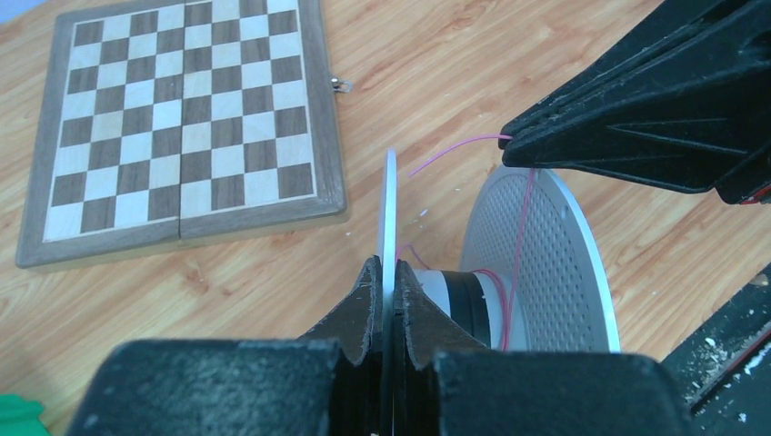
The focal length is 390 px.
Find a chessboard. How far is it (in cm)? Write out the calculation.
Location: (185, 159)
Opposite edges: (37, 140), (334, 108)
Apparent size = √((334 − 37)² + (140 − 108)²) = 299 px
Physical size ≈ 28.8 cm
Distance from the camera = focal length × physical size / apparent size = 390 × 28.8 / 299 = 37.6 cm
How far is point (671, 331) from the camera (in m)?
0.310
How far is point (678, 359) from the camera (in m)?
0.318
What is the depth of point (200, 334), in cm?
32.8
